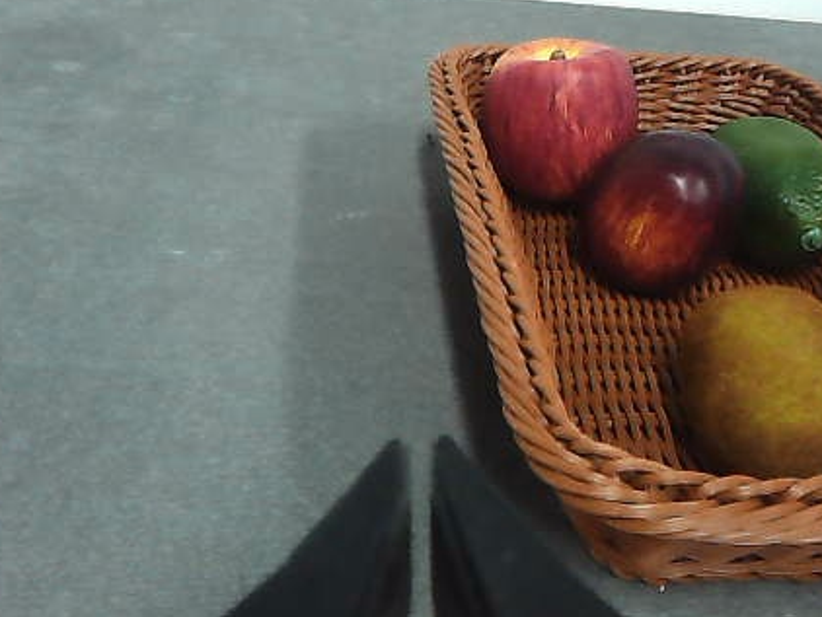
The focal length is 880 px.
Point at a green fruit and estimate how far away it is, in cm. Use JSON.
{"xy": [799, 191], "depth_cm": 34.7}
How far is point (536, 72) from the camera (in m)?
0.370
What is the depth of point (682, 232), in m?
0.325
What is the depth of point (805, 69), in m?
0.644
